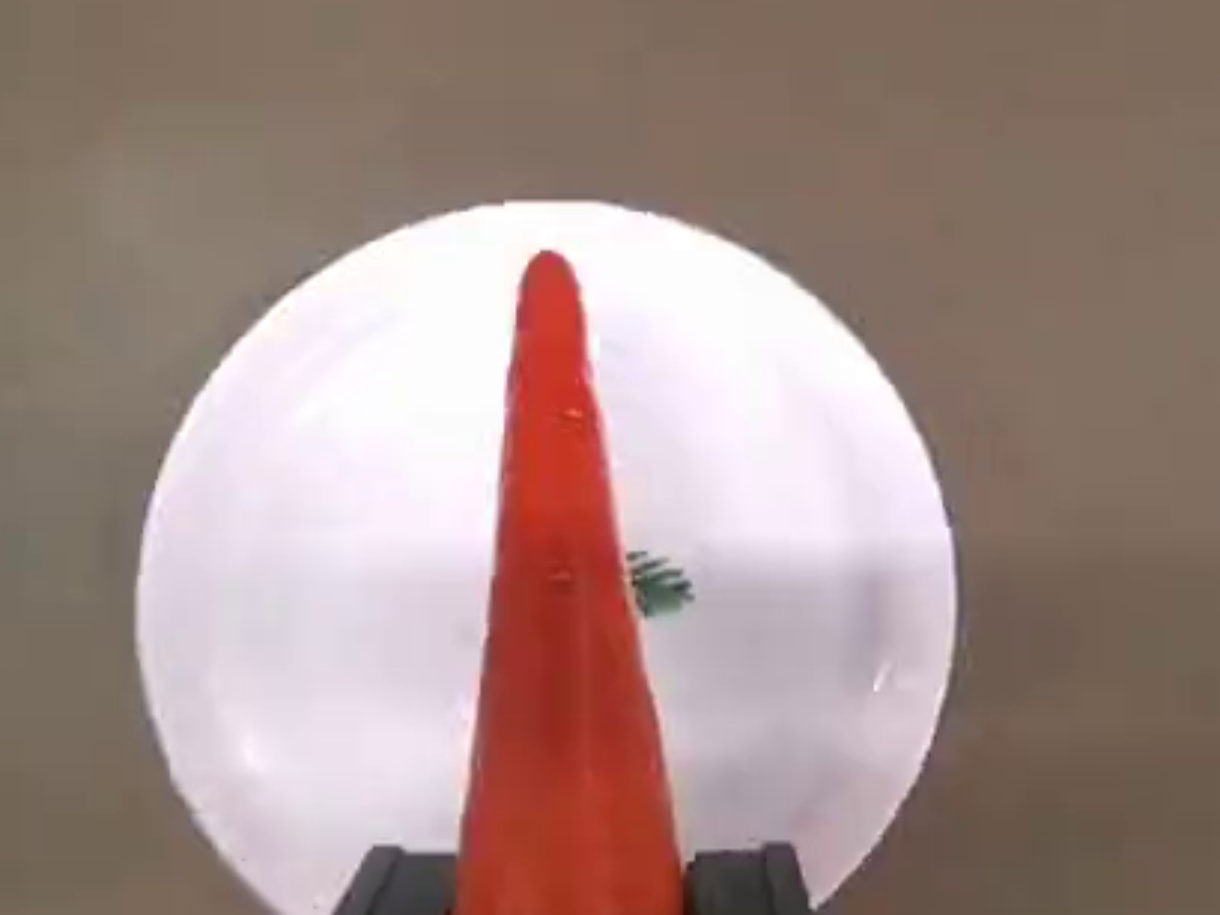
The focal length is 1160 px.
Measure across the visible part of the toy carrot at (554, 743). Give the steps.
True size ≈ 2.3 cm
Edge pixels: (474, 736), (661, 753)
Apparent size = √((661 − 474)² + (753 − 736)²) = 188 px
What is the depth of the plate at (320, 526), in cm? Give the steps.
True size ≈ 18.4 cm
Edge pixels: (137, 586), (950, 534)
Apparent size = √((950 − 137)² + (586 − 534)²) = 815 px
Distance from the camera = focal length × true size ÷ apparent size = 1160 × 18.4 ÷ 815 = 26.2 cm
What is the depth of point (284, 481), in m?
0.262
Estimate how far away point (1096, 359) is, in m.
0.289
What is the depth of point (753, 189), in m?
0.278
